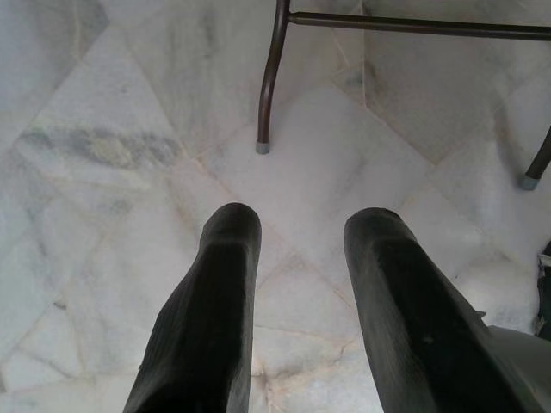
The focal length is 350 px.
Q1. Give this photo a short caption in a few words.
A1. Dark gripper fingers above a marble floor

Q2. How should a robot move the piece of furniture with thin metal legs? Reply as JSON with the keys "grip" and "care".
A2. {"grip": "hold the metal frame firmly", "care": "lift it rather than drag it, so the floor isn't scratched"}

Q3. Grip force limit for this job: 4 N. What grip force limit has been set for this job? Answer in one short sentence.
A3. The grip force limit is 4 N.

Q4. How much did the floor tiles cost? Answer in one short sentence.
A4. I can't tell the price of the tiles from a photo.

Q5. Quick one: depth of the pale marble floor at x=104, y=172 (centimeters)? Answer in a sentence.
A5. From where the picture was taken, the pale marble floor at x=104, y=172 is about 75.5 centimetres away.

